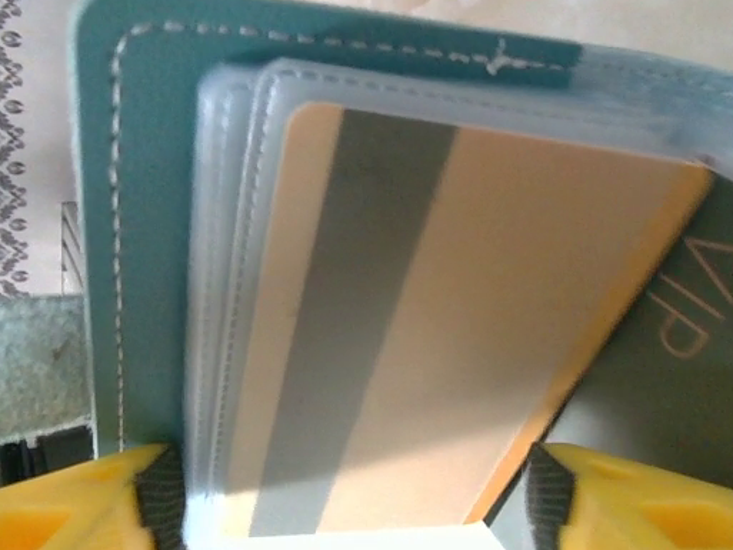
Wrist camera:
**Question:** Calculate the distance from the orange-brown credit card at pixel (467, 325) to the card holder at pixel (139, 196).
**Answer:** 4.7 cm

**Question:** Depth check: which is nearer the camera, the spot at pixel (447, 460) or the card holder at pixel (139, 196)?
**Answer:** the card holder at pixel (139, 196)

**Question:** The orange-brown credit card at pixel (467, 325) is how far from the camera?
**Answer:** 8.0 cm

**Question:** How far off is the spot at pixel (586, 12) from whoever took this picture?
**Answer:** 10.7 cm

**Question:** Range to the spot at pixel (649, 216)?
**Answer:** 7.4 cm

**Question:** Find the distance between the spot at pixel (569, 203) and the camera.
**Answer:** 6.9 cm

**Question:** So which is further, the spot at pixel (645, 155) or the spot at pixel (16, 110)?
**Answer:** the spot at pixel (16, 110)

